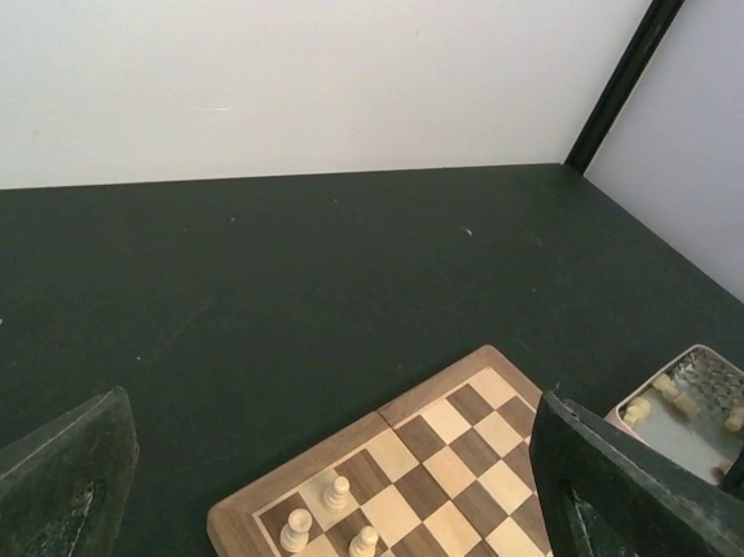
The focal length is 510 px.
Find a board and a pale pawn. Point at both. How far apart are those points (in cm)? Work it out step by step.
Board: at (435, 465), depth ≈ 36.7 cm
Pale pawn: at (337, 493), depth ≈ 32.5 cm
Offset in the image plane ≈ 7.2 cm
Depth offset = 36.7 - 32.5 = 4.2 cm
Distance = √(offset in the image plane² + depth offset²) = √(7.2² + 4.2²) = 8.3 cm
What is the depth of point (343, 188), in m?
0.68
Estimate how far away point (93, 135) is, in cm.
58.0
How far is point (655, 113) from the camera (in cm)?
77.4
